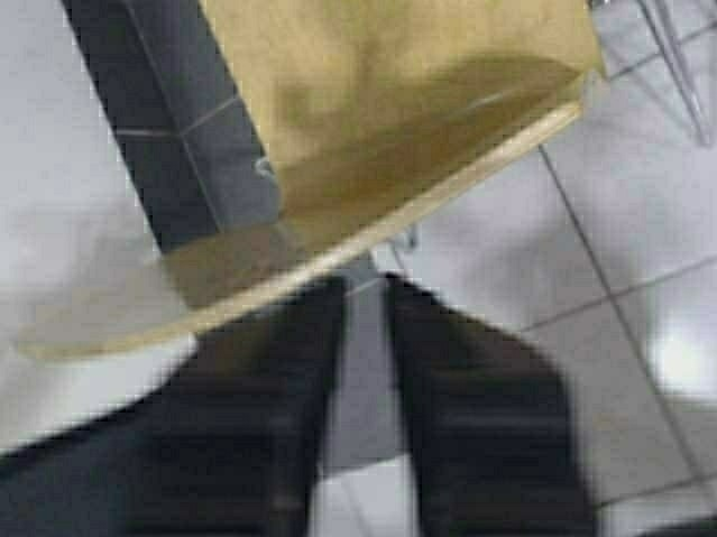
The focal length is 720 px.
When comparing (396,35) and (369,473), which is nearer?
(396,35)

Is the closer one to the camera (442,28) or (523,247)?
(442,28)

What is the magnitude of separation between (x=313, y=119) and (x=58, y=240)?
1.452ft

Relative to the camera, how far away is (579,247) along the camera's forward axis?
1031 millimetres

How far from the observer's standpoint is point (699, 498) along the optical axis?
1.000m

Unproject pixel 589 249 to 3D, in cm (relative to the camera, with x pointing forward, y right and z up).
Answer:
(102.5, 33.1, 2.7)

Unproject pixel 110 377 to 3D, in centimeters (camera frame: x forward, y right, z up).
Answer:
(98.5, -33.1, -14.6)

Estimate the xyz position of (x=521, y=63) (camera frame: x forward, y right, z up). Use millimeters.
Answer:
(671, 153, 194)

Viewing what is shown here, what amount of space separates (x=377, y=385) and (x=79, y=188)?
0.556m

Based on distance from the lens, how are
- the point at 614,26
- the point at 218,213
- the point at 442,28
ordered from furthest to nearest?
1. the point at 218,213
2. the point at 614,26
3. the point at 442,28

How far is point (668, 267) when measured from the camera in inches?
38.47

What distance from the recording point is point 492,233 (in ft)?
3.573

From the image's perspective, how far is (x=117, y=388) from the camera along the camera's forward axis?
0.987 meters

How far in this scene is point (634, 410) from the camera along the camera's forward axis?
1.025 metres

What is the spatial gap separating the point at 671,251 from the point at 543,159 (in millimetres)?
219

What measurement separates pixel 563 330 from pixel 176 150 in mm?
719

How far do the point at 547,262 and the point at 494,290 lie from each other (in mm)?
93

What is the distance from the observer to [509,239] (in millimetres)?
1078

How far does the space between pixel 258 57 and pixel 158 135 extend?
0.528 m

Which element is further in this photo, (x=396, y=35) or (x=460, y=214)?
(x=460, y=214)

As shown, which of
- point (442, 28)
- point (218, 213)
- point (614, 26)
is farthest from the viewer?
point (218, 213)

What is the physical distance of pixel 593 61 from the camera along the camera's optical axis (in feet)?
2.118

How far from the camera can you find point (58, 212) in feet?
3.347
